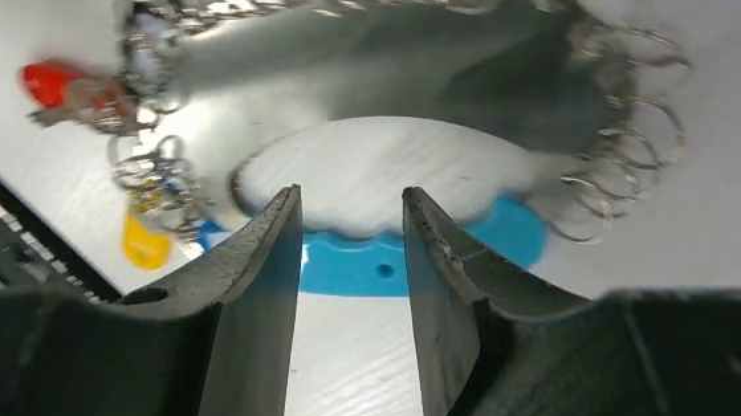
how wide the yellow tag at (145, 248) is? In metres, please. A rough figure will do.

About 0.02 m.

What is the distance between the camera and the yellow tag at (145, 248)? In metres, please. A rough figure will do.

About 0.24 m.

